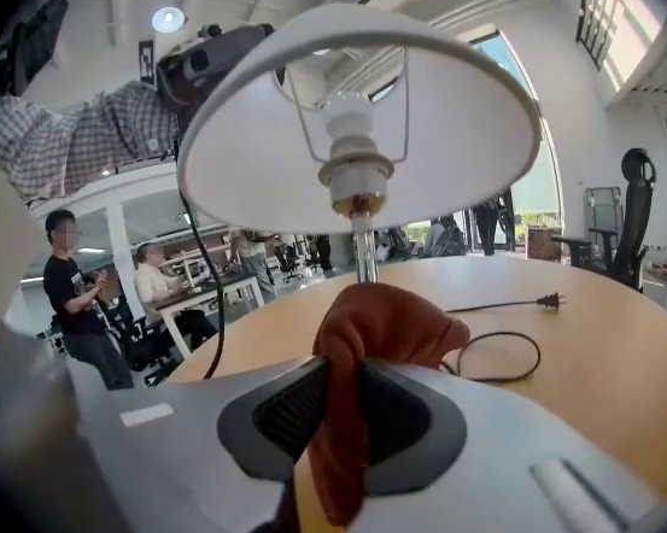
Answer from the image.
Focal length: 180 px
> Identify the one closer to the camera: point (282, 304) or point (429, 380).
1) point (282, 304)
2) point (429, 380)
2
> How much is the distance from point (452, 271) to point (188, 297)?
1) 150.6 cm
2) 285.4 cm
1
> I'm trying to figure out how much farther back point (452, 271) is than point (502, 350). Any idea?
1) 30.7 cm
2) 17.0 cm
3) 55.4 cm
1
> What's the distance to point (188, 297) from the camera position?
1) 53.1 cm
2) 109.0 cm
2
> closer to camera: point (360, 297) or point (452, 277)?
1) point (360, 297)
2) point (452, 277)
1
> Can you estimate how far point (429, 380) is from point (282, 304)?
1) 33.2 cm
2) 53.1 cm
2
